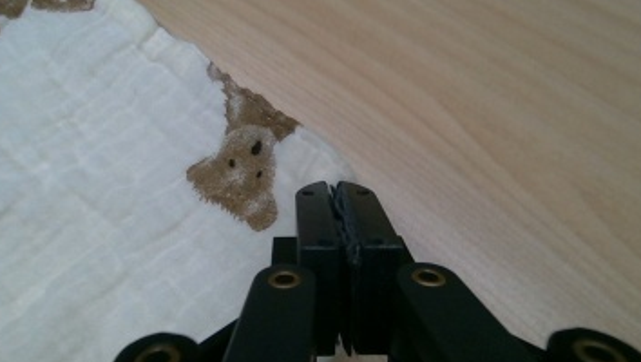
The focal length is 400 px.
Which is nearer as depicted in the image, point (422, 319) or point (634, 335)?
point (422, 319)

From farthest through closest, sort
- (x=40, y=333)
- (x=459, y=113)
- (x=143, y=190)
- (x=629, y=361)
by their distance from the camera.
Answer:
(x=459, y=113), (x=143, y=190), (x=40, y=333), (x=629, y=361)

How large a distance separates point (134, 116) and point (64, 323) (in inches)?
3.19

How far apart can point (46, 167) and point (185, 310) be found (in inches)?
3.18

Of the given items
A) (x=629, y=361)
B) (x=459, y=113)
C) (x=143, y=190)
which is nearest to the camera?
(x=629, y=361)

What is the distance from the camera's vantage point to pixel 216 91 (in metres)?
0.164

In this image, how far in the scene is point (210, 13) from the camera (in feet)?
0.614

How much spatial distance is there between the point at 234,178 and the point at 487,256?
92 millimetres

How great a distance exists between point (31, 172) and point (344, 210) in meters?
0.126

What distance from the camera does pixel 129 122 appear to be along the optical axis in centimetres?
15.5

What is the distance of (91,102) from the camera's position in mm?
159

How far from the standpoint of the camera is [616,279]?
0.136 m

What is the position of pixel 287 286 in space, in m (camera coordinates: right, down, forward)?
(-0.006, 0.018, 0.066)

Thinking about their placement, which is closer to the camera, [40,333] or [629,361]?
[629,361]

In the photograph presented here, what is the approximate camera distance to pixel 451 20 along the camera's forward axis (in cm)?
19.1

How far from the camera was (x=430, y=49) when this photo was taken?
182mm

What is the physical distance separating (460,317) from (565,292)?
3.78 inches

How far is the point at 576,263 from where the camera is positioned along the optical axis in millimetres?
138

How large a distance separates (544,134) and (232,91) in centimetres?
12.8

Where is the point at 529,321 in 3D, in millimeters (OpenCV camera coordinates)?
(67, 45, 128)

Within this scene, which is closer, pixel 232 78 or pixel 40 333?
pixel 40 333

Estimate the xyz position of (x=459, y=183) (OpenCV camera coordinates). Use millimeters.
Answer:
(52, 1, 150)

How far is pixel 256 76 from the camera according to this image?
17.0 cm
